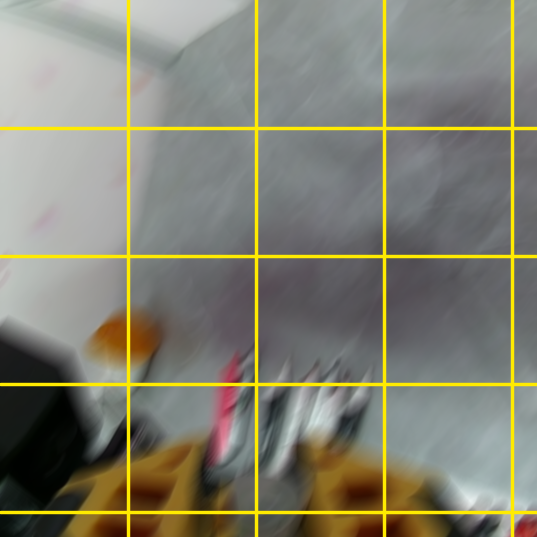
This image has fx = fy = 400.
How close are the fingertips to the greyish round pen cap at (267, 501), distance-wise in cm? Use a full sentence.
The Euclidean distance from the gripper fingertips to the greyish round pen cap at (267, 501) is 2.2 centimetres.
